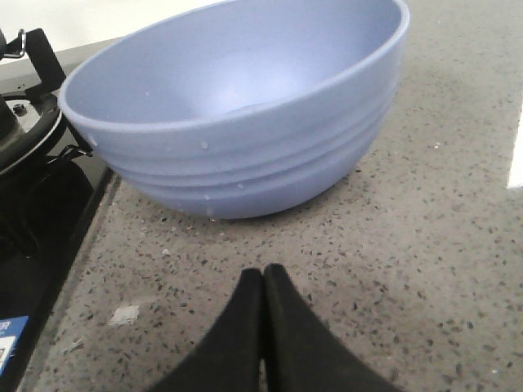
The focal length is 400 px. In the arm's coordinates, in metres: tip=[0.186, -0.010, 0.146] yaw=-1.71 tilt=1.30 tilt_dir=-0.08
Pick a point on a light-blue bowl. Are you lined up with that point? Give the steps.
Light-blue bowl: at (227, 116)
Where the gripper would land if lowered straight down: (286, 353)
Gap right in the picture ≈ -0.002 m
Gap up in the picture ≈ 0.033 m
Picture right, in the arm's axes = (cos(yaw), sin(yaw)) = (cos(-1.71), sin(-1.71)) = (-0.139, -0.990)
Picture up, in the arm's axes = (-sin(yaw), cos(yaw)) = (0.990, -0.139)
Move = gap right × picture right + gap up × picture up = -0.002 × (-0.139, -0.990) + 0.033 × (0.990, -0.139) = (0.033, -0.003) m
Goal = tip + move = (0.186, -0.010) + (0.033, -0.003) = (0.219, -0.013) m
Distance to move = √(0.033² + (-0.003)²) = 0.033 m
Lined up (within 0.02 m)? 0.033 ≥ 0.02, so no
